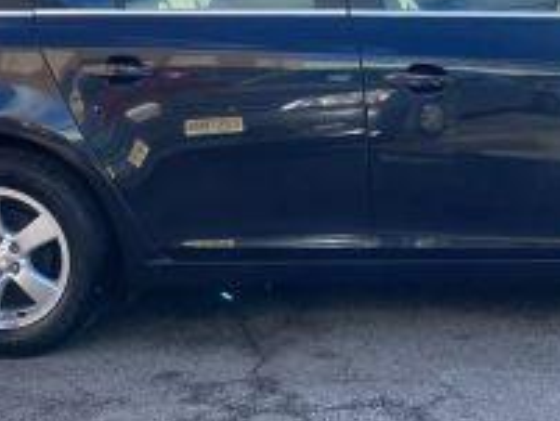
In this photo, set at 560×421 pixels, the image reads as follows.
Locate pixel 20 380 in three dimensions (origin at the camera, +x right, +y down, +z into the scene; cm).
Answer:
(-82, 54, 440)

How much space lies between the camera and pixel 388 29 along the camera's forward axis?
4146 millimetres

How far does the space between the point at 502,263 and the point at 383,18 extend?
887 mm

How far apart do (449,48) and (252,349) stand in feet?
4.01

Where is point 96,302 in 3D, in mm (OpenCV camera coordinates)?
(-617, 310, 4609)

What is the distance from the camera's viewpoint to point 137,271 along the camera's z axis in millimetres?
4494

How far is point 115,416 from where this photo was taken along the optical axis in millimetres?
4044

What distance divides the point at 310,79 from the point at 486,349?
1.05m

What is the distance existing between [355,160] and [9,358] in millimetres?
1364

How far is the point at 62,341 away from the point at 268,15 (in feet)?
4.29

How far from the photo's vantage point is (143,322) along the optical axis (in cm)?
484

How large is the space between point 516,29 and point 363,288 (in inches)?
50.9

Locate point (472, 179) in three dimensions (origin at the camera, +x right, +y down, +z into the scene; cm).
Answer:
(61, -10, 413)

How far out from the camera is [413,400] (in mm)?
3927

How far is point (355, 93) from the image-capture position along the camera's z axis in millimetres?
4153

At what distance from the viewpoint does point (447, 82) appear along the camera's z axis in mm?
4087

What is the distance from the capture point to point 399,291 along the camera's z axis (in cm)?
485

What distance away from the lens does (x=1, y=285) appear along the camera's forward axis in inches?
179
